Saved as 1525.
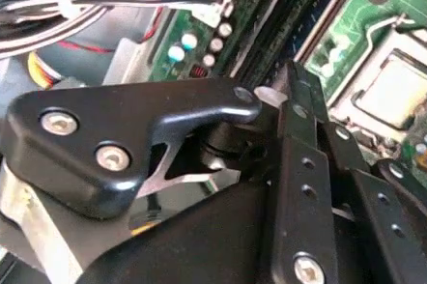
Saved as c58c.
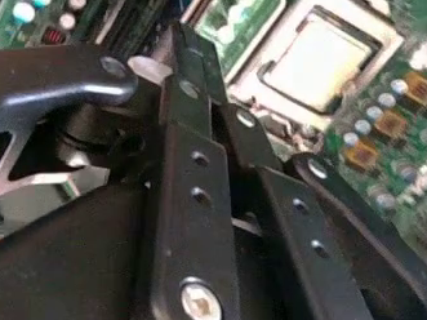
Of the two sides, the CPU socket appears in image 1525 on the right.
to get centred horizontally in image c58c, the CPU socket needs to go left.
